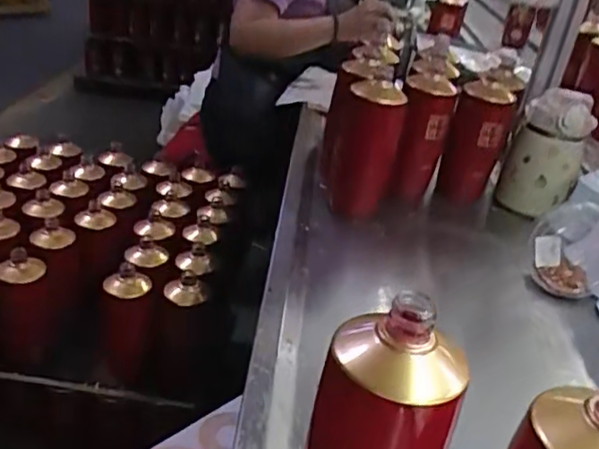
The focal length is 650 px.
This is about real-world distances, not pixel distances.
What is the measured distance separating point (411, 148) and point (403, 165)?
0.037 meters

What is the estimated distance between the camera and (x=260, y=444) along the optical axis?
50.8cm

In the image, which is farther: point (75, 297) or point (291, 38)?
point (291, 38)

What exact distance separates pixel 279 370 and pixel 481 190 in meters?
0.642

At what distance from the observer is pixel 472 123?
1030 millimetres

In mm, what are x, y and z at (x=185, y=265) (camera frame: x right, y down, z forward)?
(-195, 70, 1101)

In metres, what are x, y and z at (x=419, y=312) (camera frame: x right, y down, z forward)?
(0.065, 0.048, 0.349)

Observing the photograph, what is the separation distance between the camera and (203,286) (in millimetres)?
1078

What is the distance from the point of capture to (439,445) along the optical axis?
0.388m

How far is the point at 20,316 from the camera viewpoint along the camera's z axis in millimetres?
1030

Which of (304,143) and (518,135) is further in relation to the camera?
(304,143)

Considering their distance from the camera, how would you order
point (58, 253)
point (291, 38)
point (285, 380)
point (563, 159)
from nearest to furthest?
1. point (285, 380)
2. point (563, 159)
3. point (58, 253)
4. point (291, 38)

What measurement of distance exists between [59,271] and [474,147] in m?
0.702

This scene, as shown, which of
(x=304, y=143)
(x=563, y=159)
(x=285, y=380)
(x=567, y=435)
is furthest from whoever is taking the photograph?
(x=304, y=143)

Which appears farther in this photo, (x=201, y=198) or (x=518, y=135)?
(x=201, y=198)

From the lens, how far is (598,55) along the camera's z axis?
1461 mm

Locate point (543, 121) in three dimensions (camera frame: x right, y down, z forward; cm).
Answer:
(38.0, -16.1, 102.6)

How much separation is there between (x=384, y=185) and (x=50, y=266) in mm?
569

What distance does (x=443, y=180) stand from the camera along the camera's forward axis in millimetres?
1088

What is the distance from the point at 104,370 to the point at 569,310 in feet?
2.337

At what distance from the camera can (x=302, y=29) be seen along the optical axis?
1503 millimetres

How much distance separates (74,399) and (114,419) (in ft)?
0.252

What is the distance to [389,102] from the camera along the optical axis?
2.965 ft
